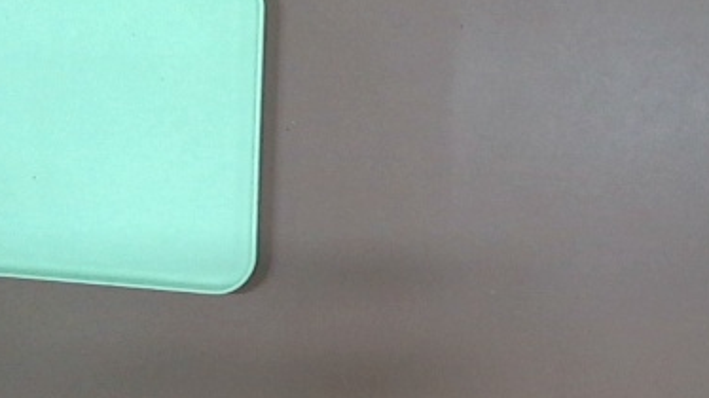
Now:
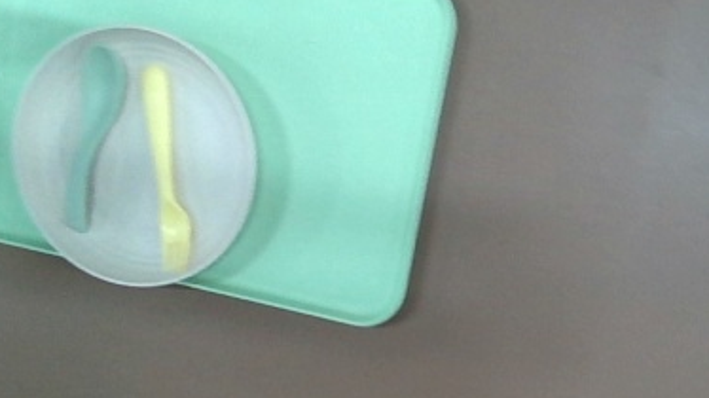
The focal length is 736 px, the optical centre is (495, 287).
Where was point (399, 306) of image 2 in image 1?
[251, 272]
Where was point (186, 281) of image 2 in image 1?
[45, 276]
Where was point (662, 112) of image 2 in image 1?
[465, 62]
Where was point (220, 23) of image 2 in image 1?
[43, 25]
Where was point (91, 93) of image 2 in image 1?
out of view
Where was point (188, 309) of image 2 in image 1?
[51, 304]
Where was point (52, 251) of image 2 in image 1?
out of view
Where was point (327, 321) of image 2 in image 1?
[186, 296]
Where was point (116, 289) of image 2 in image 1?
out of view
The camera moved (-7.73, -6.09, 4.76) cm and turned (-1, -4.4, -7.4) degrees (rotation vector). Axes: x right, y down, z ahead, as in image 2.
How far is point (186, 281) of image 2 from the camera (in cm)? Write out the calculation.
In image 1: (45, 276)
Lens distortion: small
Without the rotation = (45, 276) rotated by (1, 4.4, 7.4) degrees = (124, 212)
Parallax in y = 212 - 281 = -69 px
Pixels from centre = 212 - 287 = -75 px
Depth = (focal length × move down - pixels from centre × move ahead) / parallax = (736 × (-6.09) - (-75) × 4.76) / (-69) = (-4482.24 - (-357)) / (-69) = -4125.24 / (-69) = 59.8 cm
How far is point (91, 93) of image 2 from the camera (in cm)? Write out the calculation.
In image 1: out of view, so can't triangulate
Depth by eye ≈ 56.6 cm
